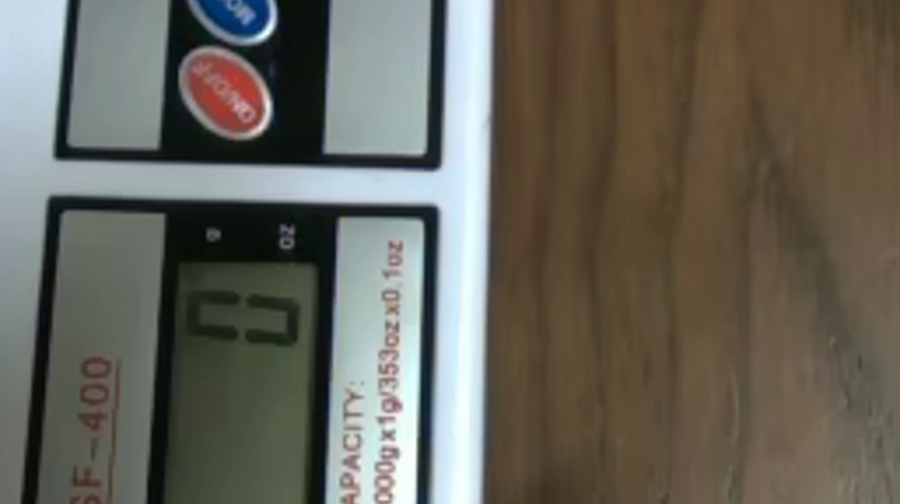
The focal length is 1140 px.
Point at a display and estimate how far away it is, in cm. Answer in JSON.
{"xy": [243, 320], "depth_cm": 16.1}
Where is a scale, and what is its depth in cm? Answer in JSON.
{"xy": [64, 407], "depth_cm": 15.9}
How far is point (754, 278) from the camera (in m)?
0.170
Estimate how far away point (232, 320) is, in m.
0.161
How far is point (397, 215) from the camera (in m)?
0.163
